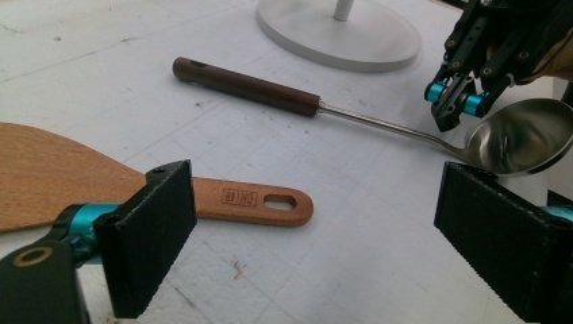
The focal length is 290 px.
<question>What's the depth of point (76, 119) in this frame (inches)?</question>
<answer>8.1</answer>
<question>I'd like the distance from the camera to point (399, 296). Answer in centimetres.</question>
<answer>15.9</answer>
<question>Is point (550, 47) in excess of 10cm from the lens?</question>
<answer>Yep.</answer>
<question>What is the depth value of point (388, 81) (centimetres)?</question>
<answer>30.7</answer>
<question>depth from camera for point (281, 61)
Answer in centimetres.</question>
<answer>29.9</answer>
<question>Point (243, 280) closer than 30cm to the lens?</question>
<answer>Yep.</answer>
